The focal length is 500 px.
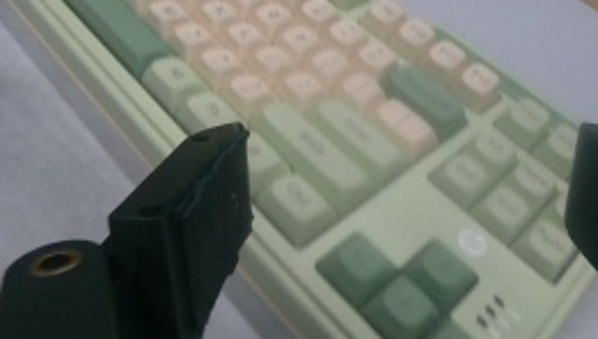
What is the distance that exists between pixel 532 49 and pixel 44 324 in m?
0.32

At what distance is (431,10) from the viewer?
1.037ft

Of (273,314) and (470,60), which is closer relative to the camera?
(273,314)

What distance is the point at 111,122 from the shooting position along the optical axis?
0.21 metres

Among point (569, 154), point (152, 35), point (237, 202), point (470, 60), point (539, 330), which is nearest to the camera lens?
point (237, 202)

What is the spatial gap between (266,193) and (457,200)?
0.07 m

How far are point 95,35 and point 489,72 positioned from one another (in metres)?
0.17

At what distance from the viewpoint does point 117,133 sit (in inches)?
8.20

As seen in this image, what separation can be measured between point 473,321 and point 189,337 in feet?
0.34

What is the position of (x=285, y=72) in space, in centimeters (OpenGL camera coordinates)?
(-0.5, 4.0, -20.5)

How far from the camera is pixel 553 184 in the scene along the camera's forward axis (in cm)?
17.7

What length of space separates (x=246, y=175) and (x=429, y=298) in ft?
0.26

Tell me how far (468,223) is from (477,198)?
0.037 ft

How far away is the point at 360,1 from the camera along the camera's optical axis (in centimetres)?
24.6

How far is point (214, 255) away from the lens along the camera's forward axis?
0.09 meters

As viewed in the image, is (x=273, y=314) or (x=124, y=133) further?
(x=124, y=133)

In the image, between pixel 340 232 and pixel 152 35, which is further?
pixel 152 35

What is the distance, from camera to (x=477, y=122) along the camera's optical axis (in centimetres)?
20.4

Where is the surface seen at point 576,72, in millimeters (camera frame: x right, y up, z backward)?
(179, 63, -298)

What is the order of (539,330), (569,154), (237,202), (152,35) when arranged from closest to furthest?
(237,202) < (539,330) < (569,154) < (152,35)

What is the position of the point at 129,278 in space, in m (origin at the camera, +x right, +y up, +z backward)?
(-0.023, -0.015, -0.074)

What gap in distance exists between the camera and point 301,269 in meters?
0.16

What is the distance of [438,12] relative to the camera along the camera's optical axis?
316 mm
